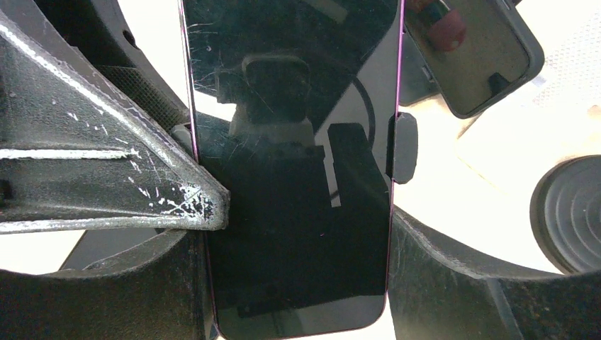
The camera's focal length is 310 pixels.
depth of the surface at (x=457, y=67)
23.4 cm.
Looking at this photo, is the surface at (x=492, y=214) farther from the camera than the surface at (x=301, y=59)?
Yep.
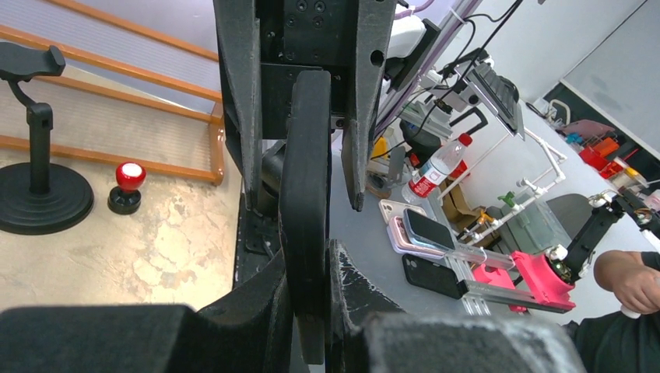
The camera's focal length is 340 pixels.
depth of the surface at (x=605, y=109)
244.5 cm.
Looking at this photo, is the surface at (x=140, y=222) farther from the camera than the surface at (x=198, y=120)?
Nope.
